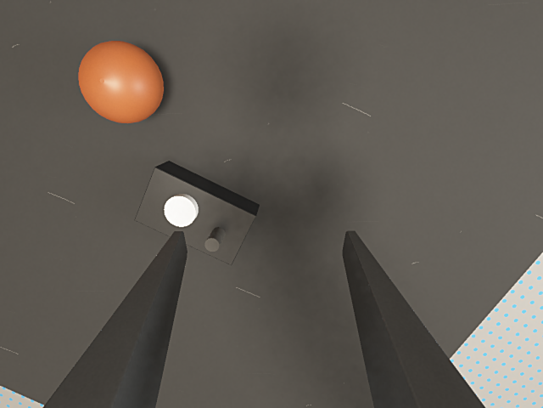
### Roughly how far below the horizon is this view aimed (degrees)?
73°

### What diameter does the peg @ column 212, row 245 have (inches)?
0.4 inches

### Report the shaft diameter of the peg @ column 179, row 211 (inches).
1.0 inches

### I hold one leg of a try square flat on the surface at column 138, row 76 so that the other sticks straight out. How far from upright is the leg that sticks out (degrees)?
49°

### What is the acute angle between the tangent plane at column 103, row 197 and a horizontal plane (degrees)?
0°

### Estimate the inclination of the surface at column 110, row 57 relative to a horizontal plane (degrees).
34°

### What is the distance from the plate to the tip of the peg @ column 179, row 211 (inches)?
0.3 inches

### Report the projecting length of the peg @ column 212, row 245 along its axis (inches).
0.9 inches

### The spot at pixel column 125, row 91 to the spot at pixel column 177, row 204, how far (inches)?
3.4 inches

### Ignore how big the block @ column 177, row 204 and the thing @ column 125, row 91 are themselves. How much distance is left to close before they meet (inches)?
1.4 inches

